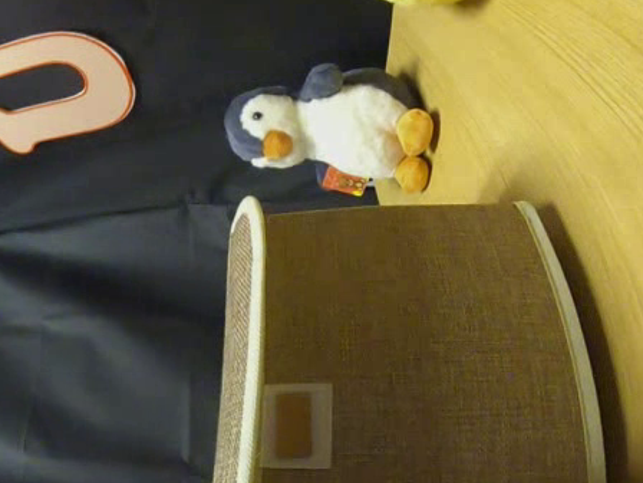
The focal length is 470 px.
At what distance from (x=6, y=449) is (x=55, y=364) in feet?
0.855

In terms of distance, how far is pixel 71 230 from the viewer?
108.1cm

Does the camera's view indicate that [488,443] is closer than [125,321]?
Yes

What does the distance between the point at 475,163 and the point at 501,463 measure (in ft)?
0.988

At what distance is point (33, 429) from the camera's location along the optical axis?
0.807 meters

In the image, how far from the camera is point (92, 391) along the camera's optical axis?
0.871 meters

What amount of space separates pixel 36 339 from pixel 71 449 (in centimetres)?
33.6

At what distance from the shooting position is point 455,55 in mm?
390

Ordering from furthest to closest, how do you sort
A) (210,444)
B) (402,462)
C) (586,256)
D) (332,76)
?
(210,444) → (332,76) → (586,256) → (402,462)

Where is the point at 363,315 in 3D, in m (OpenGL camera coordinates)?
(0.018, -0.035, -0.199)

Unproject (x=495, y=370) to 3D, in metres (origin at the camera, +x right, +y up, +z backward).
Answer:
(0.079, -0.058, -0.191)

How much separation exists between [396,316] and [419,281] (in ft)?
0.080

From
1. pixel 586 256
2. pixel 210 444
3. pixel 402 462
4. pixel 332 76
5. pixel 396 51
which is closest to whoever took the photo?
pixel 402 462

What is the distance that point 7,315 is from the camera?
1.001 m

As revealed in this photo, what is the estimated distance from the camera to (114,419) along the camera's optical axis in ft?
2.728

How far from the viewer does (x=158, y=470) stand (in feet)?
2.498

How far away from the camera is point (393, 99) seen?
47.4cm

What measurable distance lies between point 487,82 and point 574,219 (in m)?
0.155

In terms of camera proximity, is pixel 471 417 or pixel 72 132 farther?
pixel 72 132

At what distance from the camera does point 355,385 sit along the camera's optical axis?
0.178 meters

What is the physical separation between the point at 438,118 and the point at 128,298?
0.839 metres

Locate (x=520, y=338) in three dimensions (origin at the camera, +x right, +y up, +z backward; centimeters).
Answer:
(9.4, -4.4, -20.2)

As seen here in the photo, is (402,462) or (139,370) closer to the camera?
(402,462)
